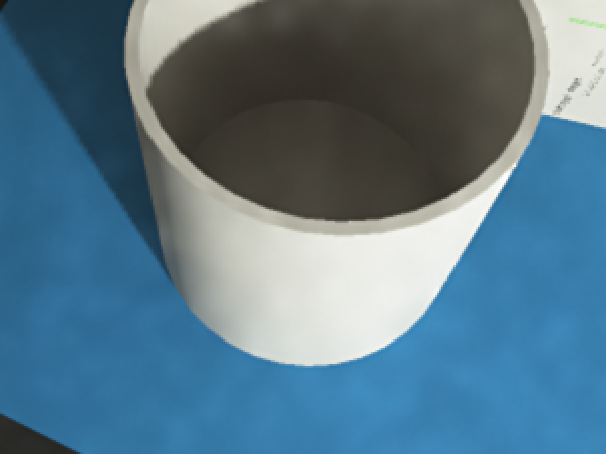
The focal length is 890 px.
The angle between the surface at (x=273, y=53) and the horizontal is 90°.
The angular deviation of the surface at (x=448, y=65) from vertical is 0°.
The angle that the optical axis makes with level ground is 66°.
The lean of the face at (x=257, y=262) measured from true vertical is 0°.
